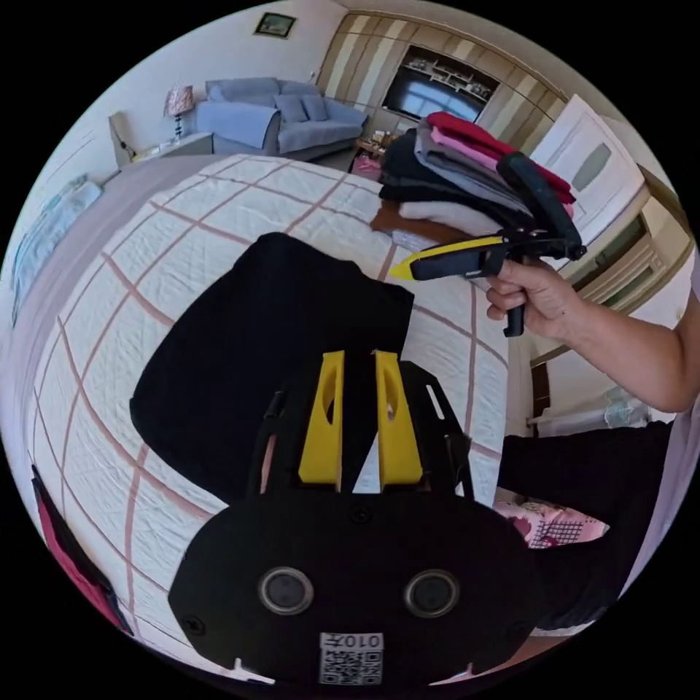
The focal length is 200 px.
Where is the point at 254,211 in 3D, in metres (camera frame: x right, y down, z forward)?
(-0.207, -0.311, 0.340)

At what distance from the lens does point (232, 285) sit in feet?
0.767

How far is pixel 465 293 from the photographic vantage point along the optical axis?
0.389 m

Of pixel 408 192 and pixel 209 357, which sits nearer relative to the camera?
pixel 209 357

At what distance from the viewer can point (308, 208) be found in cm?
37.7

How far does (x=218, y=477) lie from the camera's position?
0.542ft

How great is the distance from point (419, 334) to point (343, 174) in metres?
0.587

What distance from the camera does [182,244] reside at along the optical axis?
0.895 feet

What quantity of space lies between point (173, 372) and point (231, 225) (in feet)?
1.009

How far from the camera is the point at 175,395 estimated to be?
177mm

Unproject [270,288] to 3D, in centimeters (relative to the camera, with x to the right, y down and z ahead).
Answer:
(-10.6, -8.9, 24.3)

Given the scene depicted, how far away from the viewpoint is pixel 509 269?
0.144 m

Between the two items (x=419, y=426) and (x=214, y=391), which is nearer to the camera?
(x=419, y=426)

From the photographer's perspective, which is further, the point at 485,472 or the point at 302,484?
the point at 485,472

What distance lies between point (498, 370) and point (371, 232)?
38.4cm

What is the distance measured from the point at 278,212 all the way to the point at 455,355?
449mm

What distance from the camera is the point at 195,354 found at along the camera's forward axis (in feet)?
0.648

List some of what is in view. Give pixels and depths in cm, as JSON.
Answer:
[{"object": "quilted bed", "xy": [220, 219], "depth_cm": 31.3}, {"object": "folded short sleeve", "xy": [268, 351], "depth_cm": 22.3}]
